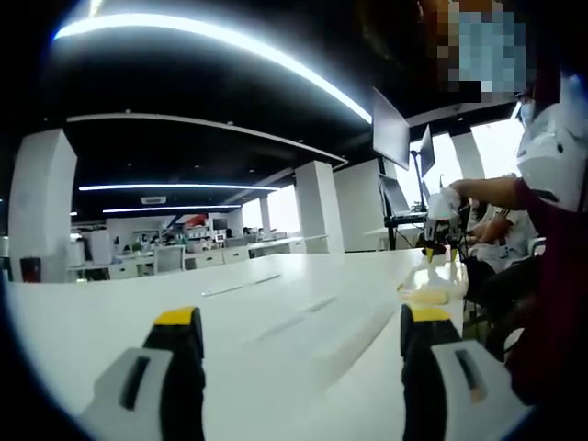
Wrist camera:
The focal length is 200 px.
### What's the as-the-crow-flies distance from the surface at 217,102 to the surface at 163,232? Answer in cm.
531.5 cm.

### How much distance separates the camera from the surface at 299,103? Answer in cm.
280.2 cm.

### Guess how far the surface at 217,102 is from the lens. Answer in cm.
234.8 cm.

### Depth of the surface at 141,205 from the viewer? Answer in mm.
5216 mm.

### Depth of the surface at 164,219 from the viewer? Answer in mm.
6193 mm.

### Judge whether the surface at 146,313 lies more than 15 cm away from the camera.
Yes.

